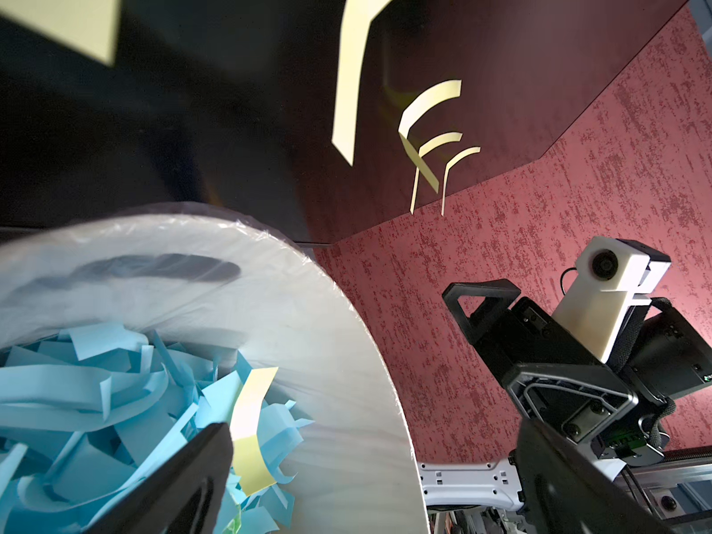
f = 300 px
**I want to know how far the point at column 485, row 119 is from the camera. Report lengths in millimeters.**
Close to 211 mm.

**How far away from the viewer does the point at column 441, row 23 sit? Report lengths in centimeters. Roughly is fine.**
11 cm from the camera.

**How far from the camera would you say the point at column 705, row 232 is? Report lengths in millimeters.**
562 mm or so.

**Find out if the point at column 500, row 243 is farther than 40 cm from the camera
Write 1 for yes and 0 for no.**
1

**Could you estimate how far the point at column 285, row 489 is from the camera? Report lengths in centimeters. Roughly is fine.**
Roughly 22 cm from the viewpoint.

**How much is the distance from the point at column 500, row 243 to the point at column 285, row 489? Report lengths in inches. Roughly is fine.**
Roughly 26 in in a straight line.

